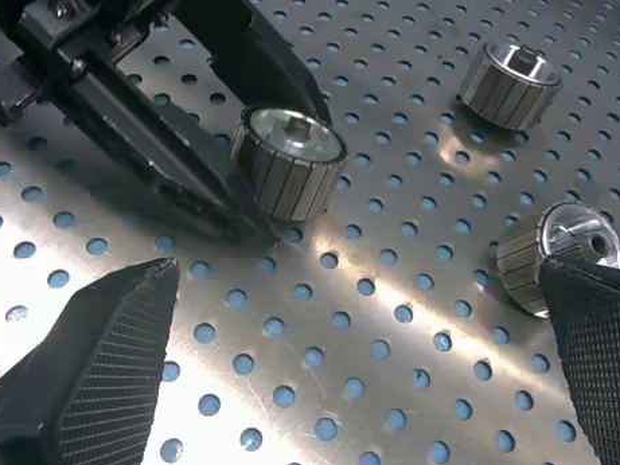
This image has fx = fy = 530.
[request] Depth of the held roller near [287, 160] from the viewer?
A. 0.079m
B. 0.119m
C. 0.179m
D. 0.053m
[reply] C
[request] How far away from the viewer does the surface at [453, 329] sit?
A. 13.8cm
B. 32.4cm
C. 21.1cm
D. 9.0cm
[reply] C
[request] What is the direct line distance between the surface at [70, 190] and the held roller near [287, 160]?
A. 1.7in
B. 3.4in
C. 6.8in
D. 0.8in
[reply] B
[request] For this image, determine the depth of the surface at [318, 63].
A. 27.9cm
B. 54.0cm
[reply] A
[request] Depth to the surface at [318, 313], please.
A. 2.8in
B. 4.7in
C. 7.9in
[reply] C
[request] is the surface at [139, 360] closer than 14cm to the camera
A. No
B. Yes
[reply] B
